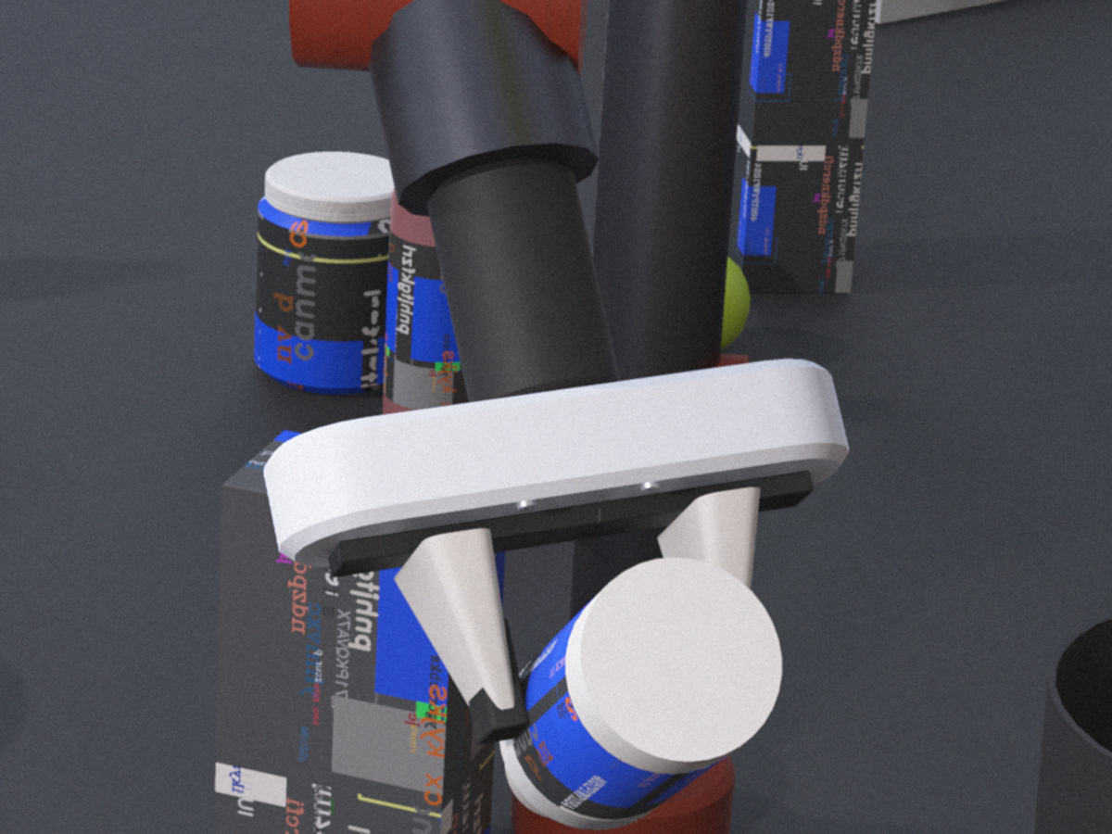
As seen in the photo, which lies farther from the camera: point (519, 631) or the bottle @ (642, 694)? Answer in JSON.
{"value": "point (519, 631)"}
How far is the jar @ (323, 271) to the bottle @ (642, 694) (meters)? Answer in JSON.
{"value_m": 1.1}
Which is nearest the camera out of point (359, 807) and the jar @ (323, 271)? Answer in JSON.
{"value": "point (359, 807)"}
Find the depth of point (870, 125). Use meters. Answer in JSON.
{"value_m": 2.5}
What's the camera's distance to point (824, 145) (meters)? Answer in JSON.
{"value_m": 2.2}
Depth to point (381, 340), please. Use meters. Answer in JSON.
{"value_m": 2.0}
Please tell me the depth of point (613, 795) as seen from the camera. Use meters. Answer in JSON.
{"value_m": 0.9}
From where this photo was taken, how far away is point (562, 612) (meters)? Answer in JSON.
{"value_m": 1.8}
